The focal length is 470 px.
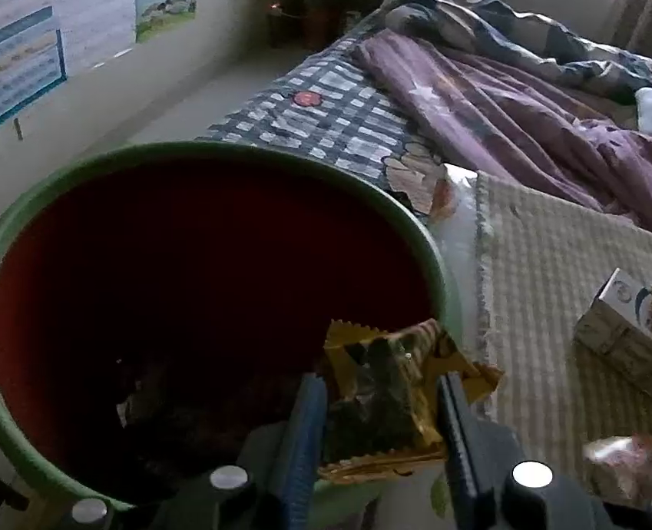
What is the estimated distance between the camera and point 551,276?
324 millimetres

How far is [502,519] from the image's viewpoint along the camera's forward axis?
67mm

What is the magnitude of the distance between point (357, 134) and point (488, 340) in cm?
88.1

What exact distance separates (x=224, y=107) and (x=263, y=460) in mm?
2147

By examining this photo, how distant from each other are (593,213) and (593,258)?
0.219 feet

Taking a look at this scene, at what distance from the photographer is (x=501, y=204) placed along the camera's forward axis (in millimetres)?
380

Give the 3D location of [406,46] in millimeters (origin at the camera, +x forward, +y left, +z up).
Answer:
(1398, -245, 707)

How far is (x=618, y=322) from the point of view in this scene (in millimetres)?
254

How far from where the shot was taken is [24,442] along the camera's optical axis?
141 millimetres

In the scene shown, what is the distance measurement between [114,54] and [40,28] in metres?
0.399

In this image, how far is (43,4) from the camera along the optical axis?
1103 mm

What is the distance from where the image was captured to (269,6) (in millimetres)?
2463

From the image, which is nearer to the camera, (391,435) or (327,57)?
(391,435)

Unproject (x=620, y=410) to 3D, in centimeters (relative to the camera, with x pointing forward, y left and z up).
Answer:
(24.4, -18.1, -9.2)

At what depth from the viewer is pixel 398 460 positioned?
0.101 meters

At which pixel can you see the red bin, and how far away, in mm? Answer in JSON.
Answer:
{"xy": [203, 156], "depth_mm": 294}

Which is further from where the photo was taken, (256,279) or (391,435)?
(256,279)

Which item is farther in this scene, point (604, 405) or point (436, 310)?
point (604, 405)
